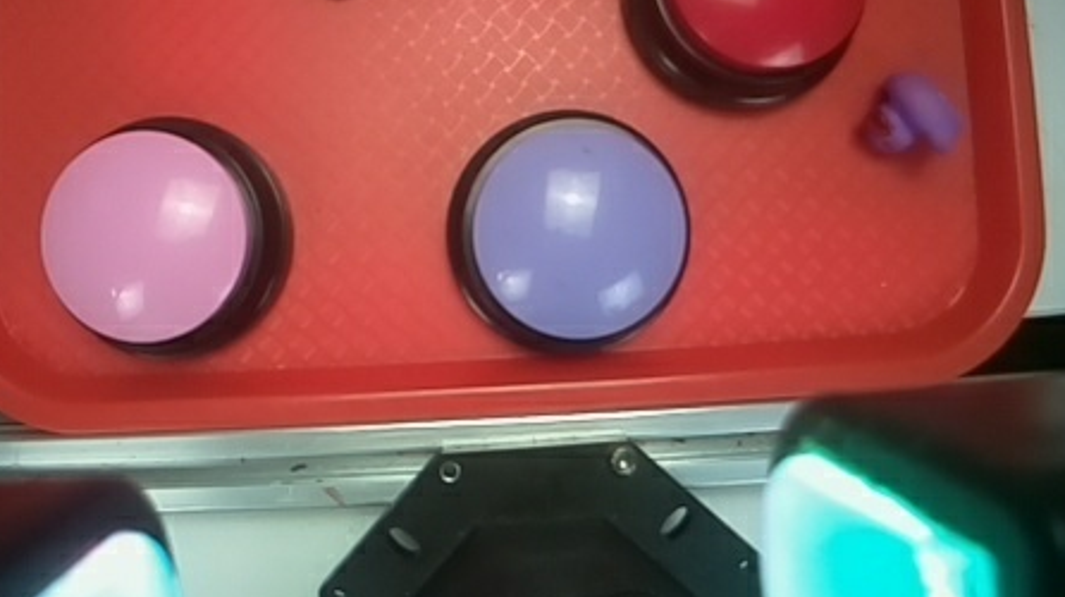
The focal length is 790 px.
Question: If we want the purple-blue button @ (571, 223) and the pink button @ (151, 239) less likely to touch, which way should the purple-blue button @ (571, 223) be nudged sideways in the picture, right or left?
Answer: right

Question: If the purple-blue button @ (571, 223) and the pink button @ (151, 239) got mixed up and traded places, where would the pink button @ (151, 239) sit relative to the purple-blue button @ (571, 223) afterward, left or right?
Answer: right

